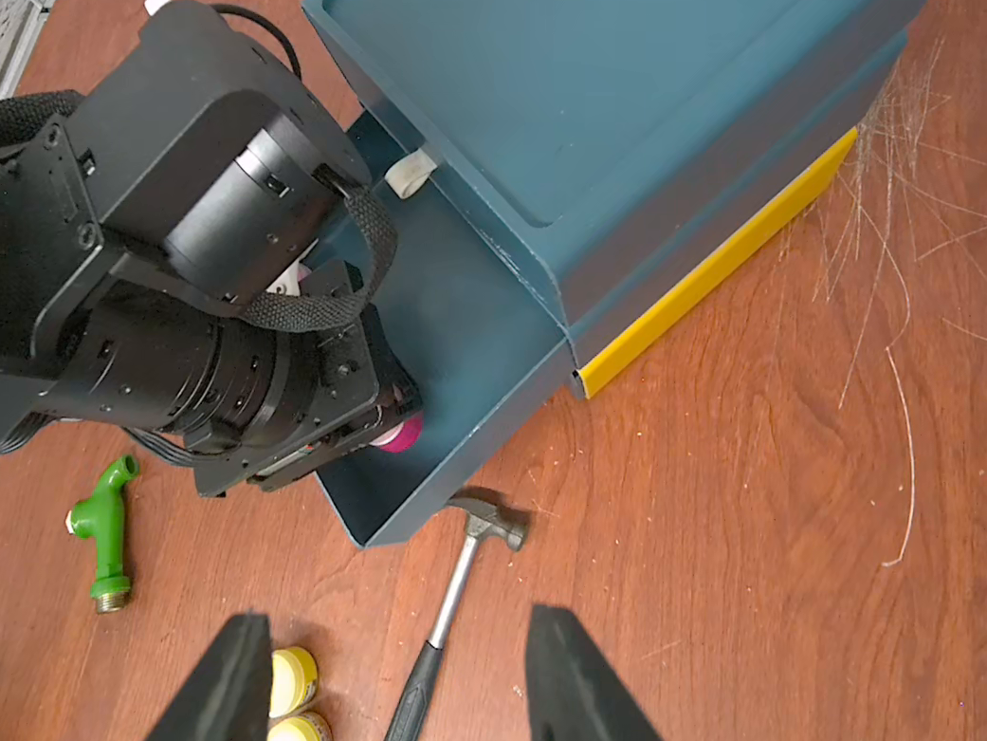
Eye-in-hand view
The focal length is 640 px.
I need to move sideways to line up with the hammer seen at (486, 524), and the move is 2.0 in right.
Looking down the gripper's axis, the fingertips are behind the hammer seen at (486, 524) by 9.2 in.
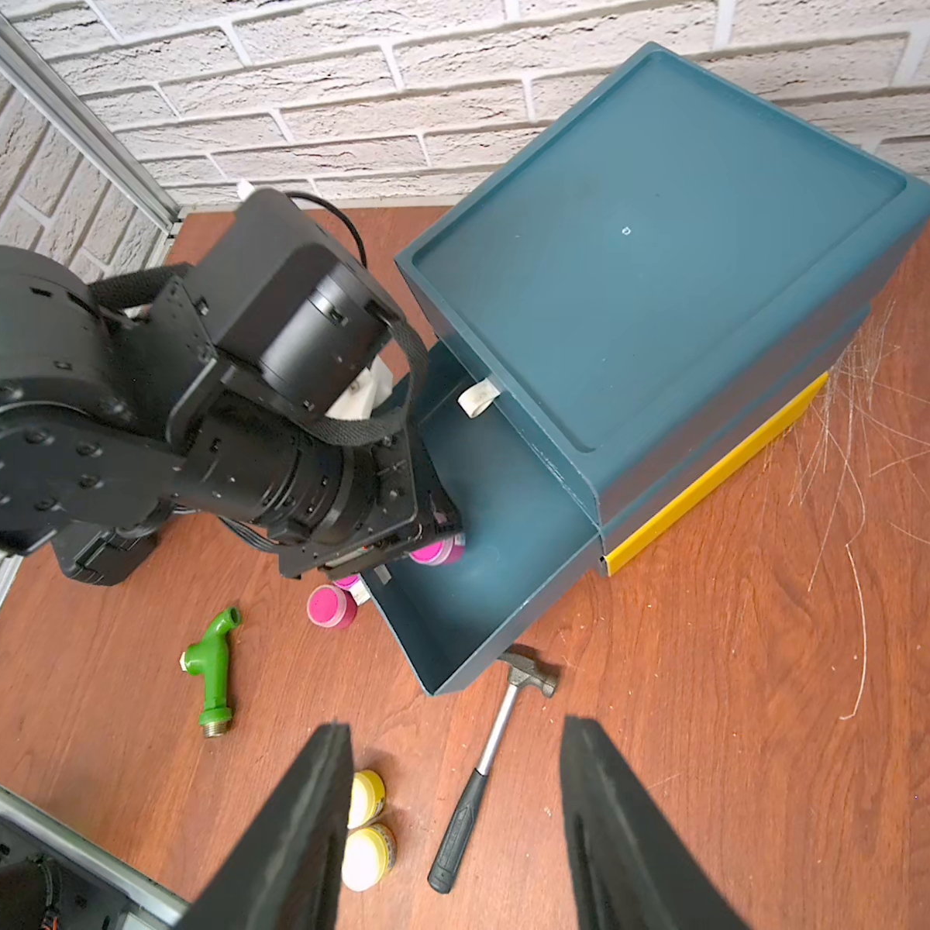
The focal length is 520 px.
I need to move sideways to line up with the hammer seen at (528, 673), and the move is 2.0 in right.
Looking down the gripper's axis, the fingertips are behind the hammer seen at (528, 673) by 9.1 in.
